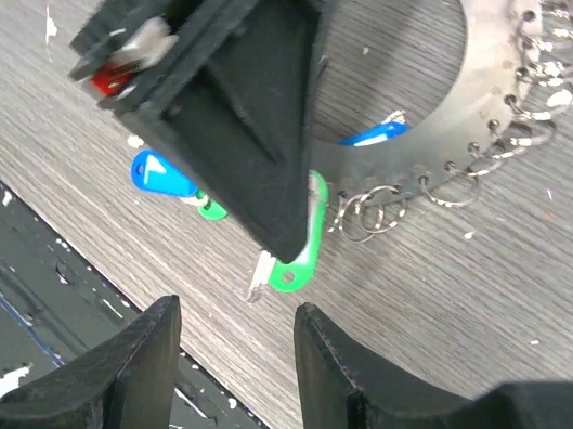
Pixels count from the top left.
<question>For someone opposite the camera, to bring the blue key seen at column 159, row 179 closer to the green key tag seen at column 292, row 274, should I say move it to your left or right?</question>
<answer>Left.</answer>
<question>Does a band rising from the image's bottom edge touch the blue key seen at column 159, row 179 before it touches the green key tag seen at column 292, row 274?</question>
<answer>No.</answer>
<question>As seen from the camera, a string stretched from the blue key seen at column 159, row 179 to the gripper would run in which direction, left or right?</question>
<answer>Right.</answer>
